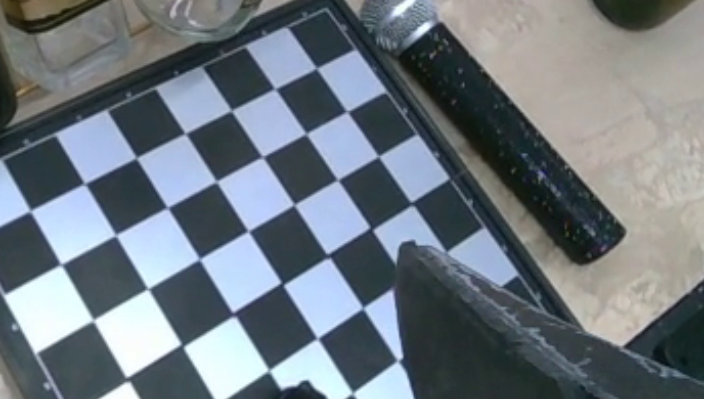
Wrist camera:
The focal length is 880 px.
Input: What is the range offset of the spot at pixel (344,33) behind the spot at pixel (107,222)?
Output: 114 mm
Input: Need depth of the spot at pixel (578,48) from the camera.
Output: 712 mm
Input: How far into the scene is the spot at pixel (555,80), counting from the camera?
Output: 690 mm
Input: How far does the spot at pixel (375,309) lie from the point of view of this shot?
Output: 539 mm
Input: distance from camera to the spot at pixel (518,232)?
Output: 624 mm
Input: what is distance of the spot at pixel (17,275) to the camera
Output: 458 mm
